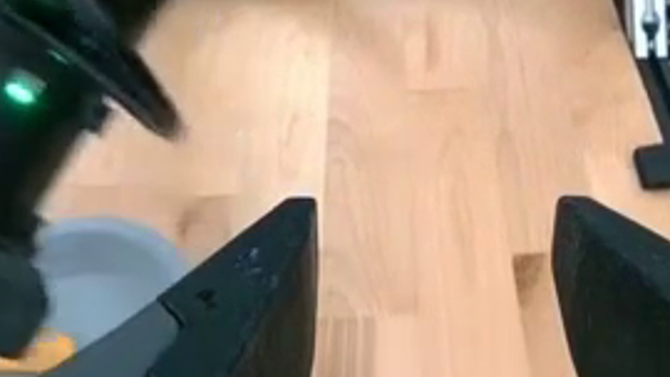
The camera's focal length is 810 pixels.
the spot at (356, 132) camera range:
46.2 centimetres
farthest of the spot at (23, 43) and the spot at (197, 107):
the spot at (197, 107)
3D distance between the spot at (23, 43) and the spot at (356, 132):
24.3 centimetres
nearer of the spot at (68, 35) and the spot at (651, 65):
the spot at (68, 35)
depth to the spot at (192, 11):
55.0 centimetres
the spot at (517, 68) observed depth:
48.3 centimetres
